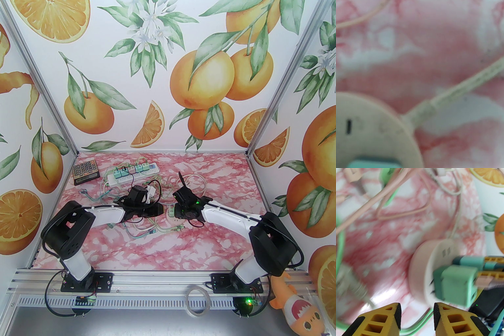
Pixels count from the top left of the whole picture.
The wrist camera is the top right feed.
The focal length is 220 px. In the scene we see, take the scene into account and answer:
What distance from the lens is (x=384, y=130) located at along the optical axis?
107 mm

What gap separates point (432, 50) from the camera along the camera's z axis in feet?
0.46

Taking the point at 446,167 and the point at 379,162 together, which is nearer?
the point at 379,162

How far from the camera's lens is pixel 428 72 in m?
0.14

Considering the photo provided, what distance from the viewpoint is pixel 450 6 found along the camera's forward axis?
14.3 cm

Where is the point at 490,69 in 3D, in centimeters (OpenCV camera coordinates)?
(4.9, -1.0, 14.3)

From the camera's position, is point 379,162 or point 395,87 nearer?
point 379,162

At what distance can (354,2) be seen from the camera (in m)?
0.14

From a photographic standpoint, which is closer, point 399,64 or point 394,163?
point 394,163

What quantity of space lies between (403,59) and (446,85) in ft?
0.10

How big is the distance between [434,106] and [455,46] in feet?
0.13

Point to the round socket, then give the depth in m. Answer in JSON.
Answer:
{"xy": [369, 125], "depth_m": 0.106}

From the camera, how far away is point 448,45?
14.2cm

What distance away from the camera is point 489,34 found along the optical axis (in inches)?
5.68

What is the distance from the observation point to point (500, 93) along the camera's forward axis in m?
0.14

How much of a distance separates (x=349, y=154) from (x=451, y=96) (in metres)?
0.07

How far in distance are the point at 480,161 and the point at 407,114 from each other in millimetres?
61

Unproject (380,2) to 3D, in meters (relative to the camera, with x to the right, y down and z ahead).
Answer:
(-0.024, -0.055, 0.139)
